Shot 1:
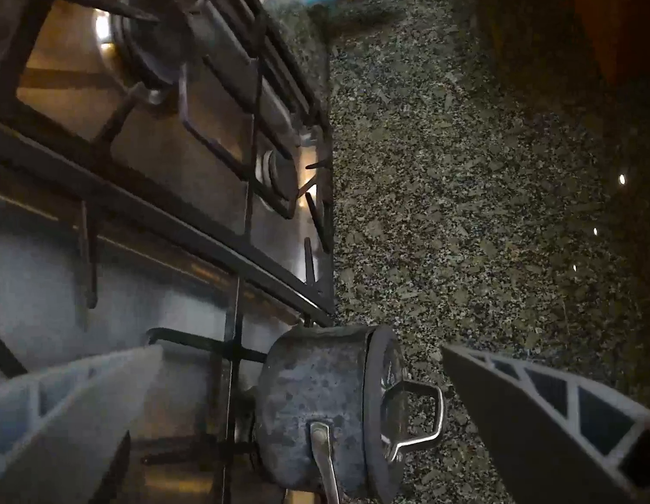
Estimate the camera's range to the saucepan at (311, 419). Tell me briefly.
Approximately 12.7 in.
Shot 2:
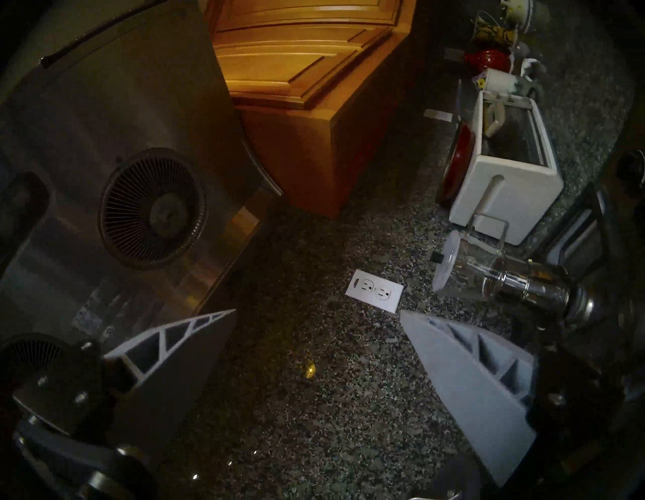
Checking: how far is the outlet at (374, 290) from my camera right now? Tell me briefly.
About 21.0 in.
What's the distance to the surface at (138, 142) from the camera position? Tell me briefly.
Approximately 13.4 in.
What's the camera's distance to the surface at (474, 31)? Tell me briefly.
Somewhere near 37.6 in.
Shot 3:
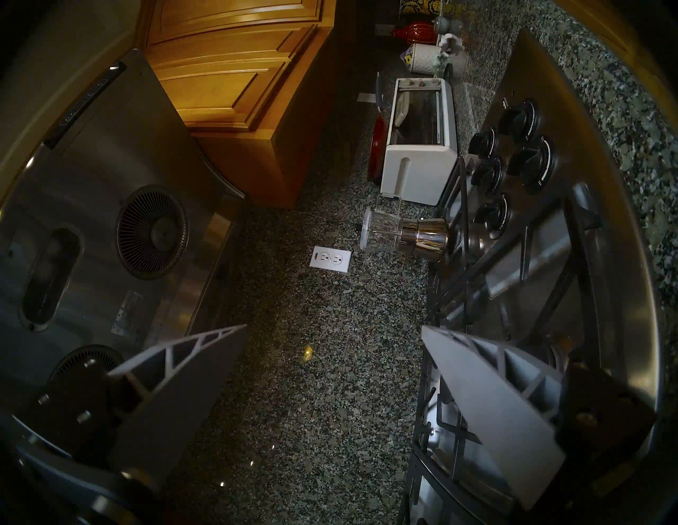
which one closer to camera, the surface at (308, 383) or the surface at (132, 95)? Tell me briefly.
Closer: the surface at (132, 95)
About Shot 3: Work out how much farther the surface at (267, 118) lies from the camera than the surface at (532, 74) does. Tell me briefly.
Close to 14.5 in.
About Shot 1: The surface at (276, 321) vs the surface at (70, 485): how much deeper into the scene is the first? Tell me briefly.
Around 14.2 in deeper.
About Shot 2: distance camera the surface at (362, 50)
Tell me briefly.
Looks like 23.7 in.
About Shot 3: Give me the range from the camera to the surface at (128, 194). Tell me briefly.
18.5 in.
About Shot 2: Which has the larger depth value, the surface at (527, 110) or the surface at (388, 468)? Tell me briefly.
The surface at (527, 110) is farther.
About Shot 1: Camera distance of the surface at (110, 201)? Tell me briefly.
Close to 9.0 in.
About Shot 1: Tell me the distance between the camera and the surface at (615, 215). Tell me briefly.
21.3 in.
